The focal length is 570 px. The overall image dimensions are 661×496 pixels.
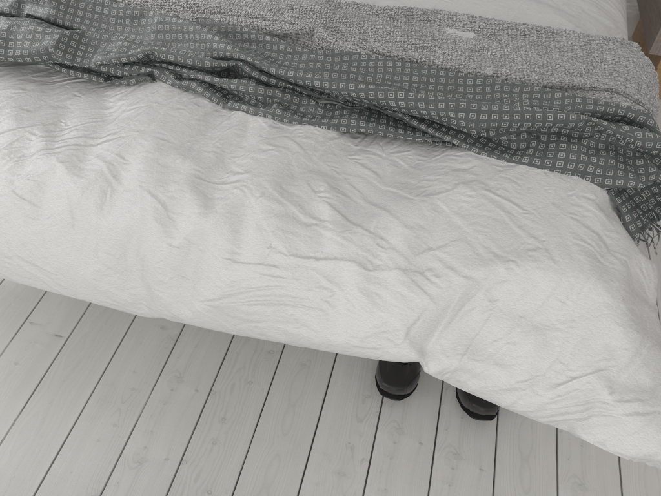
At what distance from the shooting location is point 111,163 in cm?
125

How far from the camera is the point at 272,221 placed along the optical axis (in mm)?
1162

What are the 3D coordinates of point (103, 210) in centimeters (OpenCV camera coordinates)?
(-48, -8, 121)

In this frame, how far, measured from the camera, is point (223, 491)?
1.30 metres

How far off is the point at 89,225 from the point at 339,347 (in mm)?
588

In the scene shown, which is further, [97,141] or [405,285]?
[97,141]

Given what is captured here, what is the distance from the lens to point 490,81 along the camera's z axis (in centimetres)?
136

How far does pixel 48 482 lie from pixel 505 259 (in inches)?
44.4

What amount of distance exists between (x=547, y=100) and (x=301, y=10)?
2.36ft

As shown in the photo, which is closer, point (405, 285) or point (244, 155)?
point (405, 285)

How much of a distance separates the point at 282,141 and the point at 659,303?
1.20 m

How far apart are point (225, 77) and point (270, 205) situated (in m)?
0.48

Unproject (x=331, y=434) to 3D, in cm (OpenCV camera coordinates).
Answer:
(0, 45, 139)

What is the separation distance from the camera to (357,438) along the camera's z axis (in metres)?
1.39

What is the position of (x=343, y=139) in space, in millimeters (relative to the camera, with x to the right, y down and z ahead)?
(29, -251, 1331)

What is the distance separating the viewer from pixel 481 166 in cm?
124

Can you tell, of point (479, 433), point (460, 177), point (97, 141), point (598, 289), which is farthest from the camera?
point (479, 433)

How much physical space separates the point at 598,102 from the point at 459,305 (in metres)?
0.56

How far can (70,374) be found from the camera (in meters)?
1.49

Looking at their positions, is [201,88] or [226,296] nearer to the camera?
[226,296]

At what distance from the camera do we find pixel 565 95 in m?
1.29

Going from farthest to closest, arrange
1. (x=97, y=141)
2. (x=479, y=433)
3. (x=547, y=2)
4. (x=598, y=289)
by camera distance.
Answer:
(x=547, y=2) → (x=479, y=433) → (x=97, y=141) → (x=598, y=289)

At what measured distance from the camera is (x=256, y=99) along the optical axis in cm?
137
